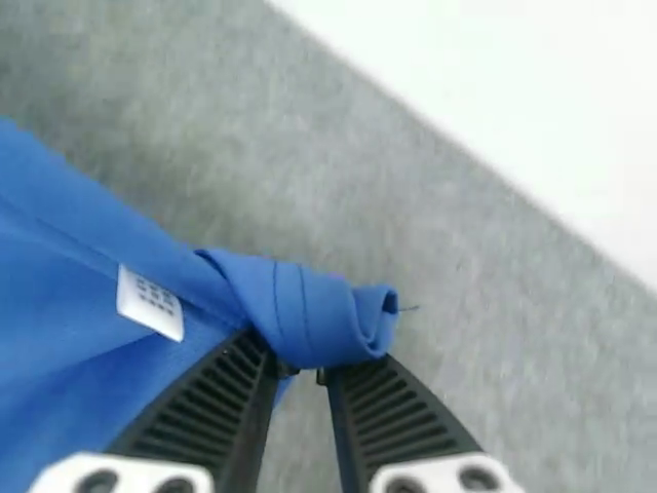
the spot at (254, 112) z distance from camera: 0.27 m
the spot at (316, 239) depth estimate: 0.26 m
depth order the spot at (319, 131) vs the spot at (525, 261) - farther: the spot at (525, 261)
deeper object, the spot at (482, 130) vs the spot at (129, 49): the spot at (482, 130)
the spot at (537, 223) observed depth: 0.37 m
